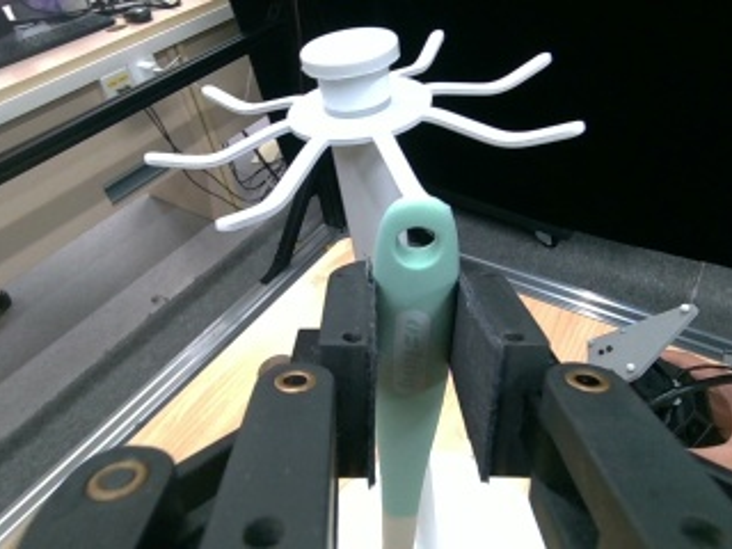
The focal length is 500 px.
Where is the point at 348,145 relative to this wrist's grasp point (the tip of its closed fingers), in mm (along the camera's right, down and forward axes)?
(-13, -41, 16)

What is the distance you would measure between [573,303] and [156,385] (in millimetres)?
1203

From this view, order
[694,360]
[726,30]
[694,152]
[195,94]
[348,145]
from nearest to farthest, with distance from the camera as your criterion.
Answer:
[348,145], [694,360], [726,30], [694,152], [195,94]

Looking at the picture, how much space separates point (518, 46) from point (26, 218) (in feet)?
4.308

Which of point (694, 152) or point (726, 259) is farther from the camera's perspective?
point (726, 259)

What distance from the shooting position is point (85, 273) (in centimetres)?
176.8

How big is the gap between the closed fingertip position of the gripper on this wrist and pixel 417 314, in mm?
11

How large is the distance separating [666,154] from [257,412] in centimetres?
140.9

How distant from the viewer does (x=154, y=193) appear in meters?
2.062

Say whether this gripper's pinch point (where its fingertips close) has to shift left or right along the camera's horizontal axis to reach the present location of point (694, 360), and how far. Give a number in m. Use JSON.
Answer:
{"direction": "right", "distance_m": 0.246}

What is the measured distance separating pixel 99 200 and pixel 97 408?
581 millimetres

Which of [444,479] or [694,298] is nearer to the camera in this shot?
[444,479]

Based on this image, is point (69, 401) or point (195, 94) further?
point (195, 94)

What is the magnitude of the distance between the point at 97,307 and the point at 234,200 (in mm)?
592

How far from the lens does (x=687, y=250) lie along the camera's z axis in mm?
1369

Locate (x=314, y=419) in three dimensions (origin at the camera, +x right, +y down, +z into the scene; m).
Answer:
(-0.006, 0.018, 0.063)

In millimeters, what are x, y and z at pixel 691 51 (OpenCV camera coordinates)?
(680, -465, 1033)

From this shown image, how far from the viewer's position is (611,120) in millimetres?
1225

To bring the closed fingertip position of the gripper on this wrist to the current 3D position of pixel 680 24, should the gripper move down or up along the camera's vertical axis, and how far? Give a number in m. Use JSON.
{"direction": "up", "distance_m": 0.518}

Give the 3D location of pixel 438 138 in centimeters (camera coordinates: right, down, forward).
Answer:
(22.5, -42.6, 155.5)

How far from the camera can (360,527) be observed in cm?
44.1

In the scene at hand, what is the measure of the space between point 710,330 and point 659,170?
17.74 inches

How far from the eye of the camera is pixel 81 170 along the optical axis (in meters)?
1.333

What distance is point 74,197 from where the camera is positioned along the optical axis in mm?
1343

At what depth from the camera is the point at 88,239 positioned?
1.927 m

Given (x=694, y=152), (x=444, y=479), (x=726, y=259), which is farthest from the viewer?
(x=726, y=259)

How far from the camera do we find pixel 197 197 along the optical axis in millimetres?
1871
